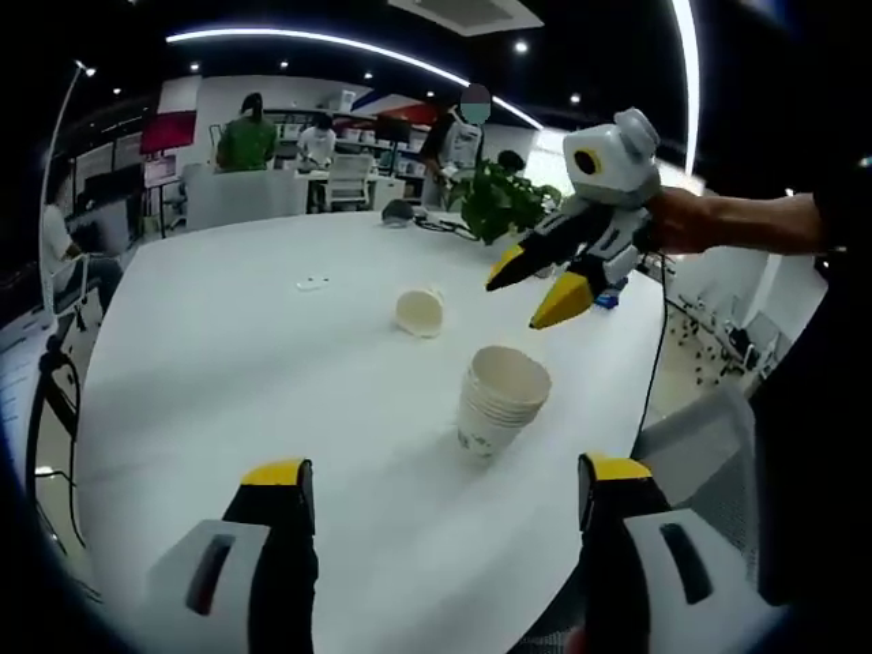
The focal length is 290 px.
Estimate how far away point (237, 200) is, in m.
0.759
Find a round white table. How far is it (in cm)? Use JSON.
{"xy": [245, 368], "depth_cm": 30.1}
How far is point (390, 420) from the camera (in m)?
0.298
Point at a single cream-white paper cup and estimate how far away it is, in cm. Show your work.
Position in the image: (418, 308)
Edges: (395, 313), (443, 313)
Size in the image = 443 - 395 = 48 px
Real size ≈ 7.4 cm
Depth = focal length · real size / size in the image = 290 · 7.4 / 48 = 44.7 cm
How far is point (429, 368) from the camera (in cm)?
38.6
